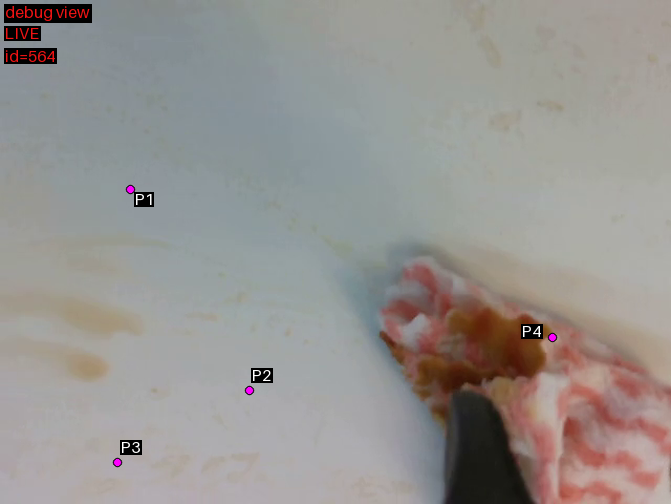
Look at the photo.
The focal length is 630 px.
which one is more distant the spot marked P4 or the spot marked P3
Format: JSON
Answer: {"value": "spot marked P3"}
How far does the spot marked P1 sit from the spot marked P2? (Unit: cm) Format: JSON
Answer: {"value_cm": 10.9}
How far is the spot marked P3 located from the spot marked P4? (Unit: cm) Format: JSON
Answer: {"value_cm": 18.6}
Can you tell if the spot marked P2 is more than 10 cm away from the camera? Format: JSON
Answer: {"value": true}
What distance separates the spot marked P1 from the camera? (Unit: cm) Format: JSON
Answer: {"value_cm": 29.6}
